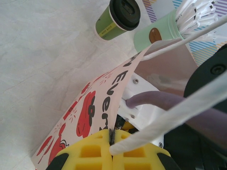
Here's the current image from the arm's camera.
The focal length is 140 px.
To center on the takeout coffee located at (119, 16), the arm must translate right.
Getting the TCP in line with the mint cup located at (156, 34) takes 0.137 metres right and 0.028 metres up.
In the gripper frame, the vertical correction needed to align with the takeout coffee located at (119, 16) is 0.075 metres up.
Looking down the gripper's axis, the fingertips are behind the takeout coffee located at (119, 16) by 0.279 metres.
